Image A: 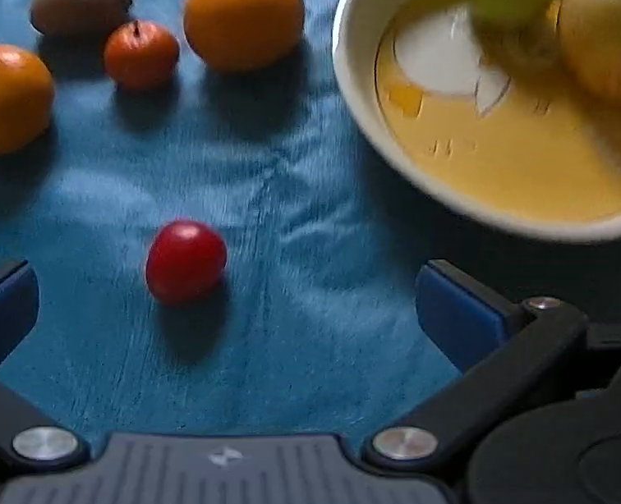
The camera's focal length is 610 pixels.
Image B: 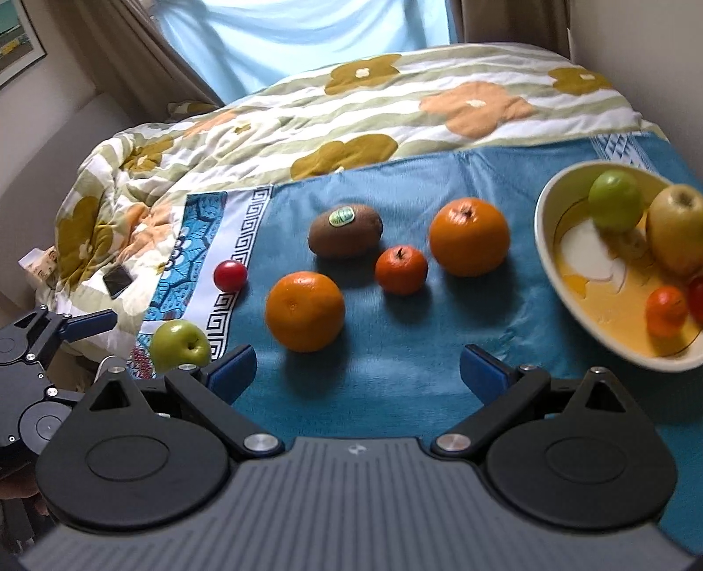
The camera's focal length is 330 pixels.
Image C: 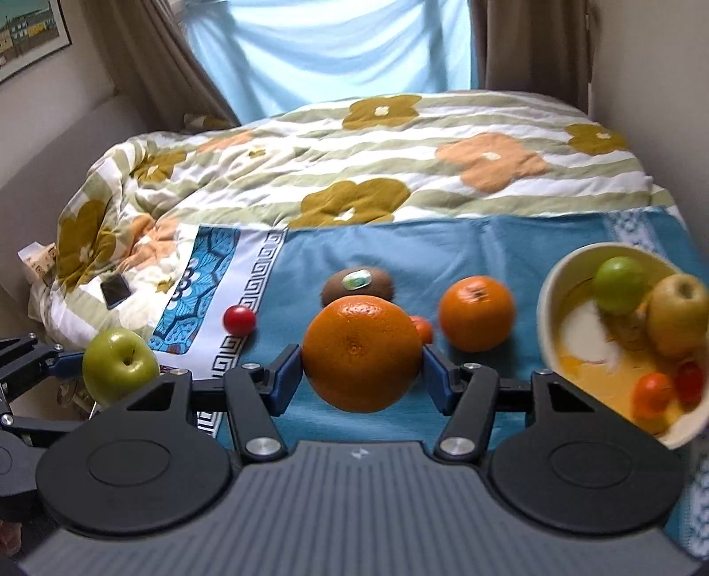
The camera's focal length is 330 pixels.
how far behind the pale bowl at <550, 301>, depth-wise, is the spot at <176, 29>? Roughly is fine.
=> 830 millimeters
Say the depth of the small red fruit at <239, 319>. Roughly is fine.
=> 299 millimeters
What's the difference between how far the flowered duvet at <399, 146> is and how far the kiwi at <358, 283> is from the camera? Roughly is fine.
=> 601 millimeters
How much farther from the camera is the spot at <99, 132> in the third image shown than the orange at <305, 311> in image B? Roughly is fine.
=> 821 millimeters
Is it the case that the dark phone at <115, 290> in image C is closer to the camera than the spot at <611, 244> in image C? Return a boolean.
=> False
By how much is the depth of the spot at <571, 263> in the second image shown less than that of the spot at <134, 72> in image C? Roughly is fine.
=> 949 millimeters
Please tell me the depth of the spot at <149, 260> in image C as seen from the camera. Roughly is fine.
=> 785 millimeters
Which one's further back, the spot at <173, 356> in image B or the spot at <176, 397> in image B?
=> The spot at <173, 356> in image B
